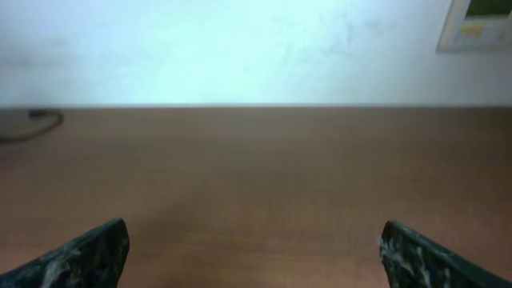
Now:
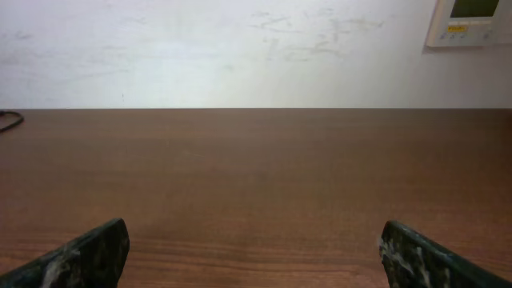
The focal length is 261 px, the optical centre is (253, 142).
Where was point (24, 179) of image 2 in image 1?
[73, 175]
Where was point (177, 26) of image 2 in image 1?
[198, 30]
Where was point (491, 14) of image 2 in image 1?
[506, 17]
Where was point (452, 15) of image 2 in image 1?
[466, 17]
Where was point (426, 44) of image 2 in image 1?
[439, 45]
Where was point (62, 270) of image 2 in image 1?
on the gripper
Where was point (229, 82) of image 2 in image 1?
[246, 82]
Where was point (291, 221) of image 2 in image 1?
[303, 217]
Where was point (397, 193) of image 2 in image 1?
[399, 193]
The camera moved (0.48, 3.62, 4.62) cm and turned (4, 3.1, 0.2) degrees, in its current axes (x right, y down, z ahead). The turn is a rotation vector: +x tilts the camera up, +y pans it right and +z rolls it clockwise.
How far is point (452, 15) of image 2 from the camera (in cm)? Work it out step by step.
In image 1: (466, 17)
Lens distortion: small
Without the rotation = (466, 17) rotated by (-4, -3.1, -0.2) degrees = (437, 43)
Shift in y = 43 - 15 = 28 px
Pixels from centre = 43 - 142 = -99 px
Depth = (focal length × move down - pixels from centre × move ahead) / shift = (261 × 3.62 - (-99) × 4.62) / 28 = (944.82 - (-457.38)) / 28 = 1402.2 / 28 = 50.1 cm
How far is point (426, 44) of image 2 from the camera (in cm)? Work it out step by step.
In image 1: (439, 45)
Lens distortion: small
Without the rotation = (439, 45) rotated by (-4, -3.1, -0.2) degrees = (414, 68)
Shift in y = 68 - 44 = 24 px
Pixels from centre = 68 - 142 = -74 px
Depth = (focal length × move down - pixels from centre × move ahead) / shift = (261 × 3.62 - (-74) × 4.62) / 24 = (944.82 - (-341.88)) / 24 = 1286.7 / 24 = 53.6 cm
